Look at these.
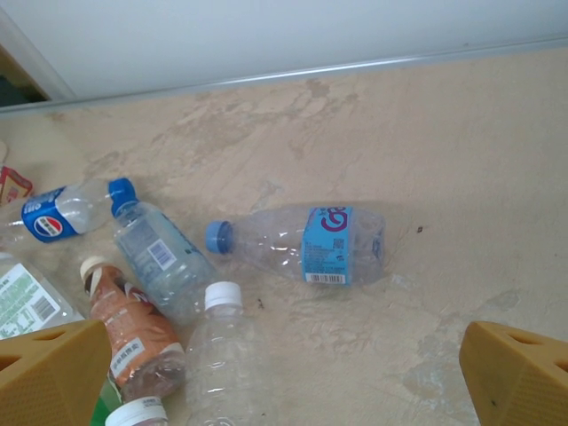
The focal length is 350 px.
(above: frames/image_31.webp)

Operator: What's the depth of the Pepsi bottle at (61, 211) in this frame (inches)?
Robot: about 15.1 inches
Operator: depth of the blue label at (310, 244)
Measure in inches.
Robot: about 11.1 inches
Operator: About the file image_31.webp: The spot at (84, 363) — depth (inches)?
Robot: about 3.3 inches
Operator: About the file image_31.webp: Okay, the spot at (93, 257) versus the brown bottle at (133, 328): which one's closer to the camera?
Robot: the brown bottle at (133, 328)
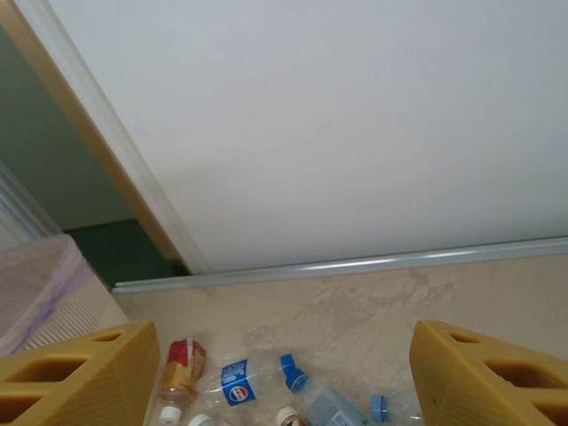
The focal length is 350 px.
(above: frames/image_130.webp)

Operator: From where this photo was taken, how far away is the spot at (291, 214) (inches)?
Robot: about 30.3 inches
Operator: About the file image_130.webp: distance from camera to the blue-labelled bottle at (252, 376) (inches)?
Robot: about 20.9 inches
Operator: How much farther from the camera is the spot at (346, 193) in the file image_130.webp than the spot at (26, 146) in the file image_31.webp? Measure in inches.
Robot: 5.3 inches
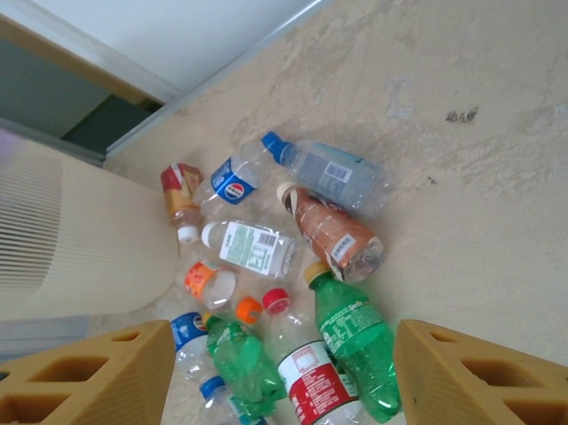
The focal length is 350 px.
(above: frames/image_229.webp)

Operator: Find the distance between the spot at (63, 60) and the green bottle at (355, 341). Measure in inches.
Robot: about 30.3 inches
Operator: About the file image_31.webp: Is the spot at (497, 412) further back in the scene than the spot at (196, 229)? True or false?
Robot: false
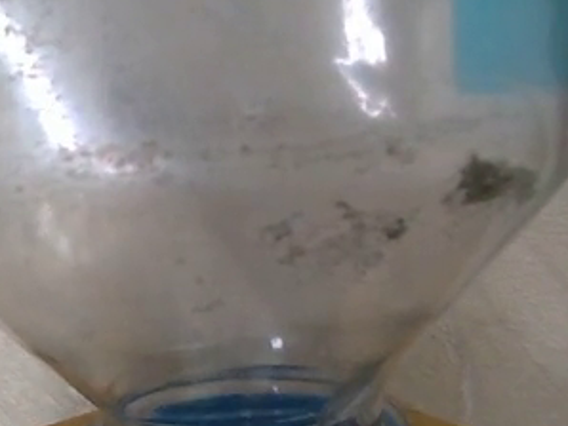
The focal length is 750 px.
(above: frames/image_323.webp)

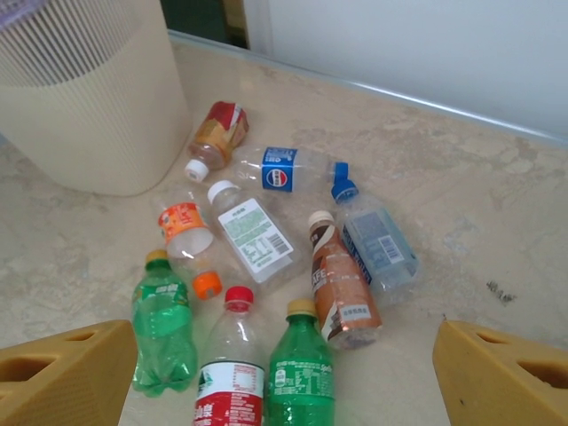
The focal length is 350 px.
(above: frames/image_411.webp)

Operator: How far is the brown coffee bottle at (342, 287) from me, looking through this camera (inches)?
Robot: about 13.7 inches
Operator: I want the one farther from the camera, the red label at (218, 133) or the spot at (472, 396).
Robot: the red label at (218, 133)
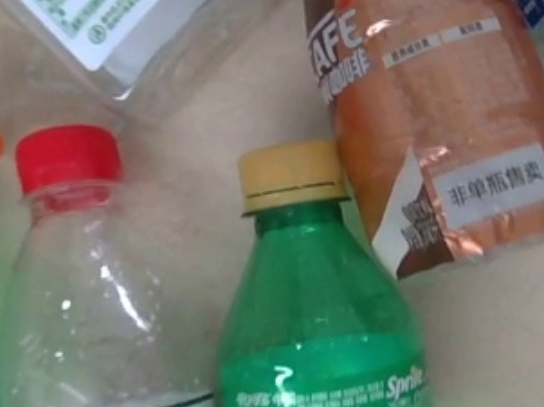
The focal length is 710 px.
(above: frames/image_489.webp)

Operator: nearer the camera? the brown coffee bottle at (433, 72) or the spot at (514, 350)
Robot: the brown coffee bottle at (433, 72)
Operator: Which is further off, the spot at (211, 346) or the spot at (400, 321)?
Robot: the spot at (211, 346)
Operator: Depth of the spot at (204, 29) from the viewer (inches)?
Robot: about 8.8 inches
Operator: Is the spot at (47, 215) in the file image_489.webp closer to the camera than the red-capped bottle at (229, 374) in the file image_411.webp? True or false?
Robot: true
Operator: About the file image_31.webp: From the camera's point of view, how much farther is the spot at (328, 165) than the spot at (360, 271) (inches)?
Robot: about 4.6 inches
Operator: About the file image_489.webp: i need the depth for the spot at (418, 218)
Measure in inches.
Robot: about 7.0 inches
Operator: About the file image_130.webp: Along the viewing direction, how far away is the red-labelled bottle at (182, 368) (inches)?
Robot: about 22.9 inches
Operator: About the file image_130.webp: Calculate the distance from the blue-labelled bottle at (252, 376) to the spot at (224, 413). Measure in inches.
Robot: about 3.0 inches
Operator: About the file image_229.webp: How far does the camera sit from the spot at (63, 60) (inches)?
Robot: about 27.7 inches
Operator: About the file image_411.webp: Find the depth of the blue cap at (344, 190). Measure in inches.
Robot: about 17.5 inches
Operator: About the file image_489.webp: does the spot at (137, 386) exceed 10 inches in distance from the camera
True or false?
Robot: false
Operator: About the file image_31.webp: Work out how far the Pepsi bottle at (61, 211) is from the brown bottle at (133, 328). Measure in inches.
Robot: about 7.6 inches
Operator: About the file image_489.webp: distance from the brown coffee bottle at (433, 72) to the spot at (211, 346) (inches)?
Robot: about 4.8 inches
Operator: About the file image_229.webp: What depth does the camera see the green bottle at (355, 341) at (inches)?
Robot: about 12.6 inches
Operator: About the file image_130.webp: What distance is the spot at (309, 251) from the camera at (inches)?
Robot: about 32.5 inches
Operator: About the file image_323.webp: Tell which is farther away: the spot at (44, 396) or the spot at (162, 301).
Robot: the spot at (44, 396)
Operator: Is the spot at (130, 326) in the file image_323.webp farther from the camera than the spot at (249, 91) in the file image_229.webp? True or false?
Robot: false
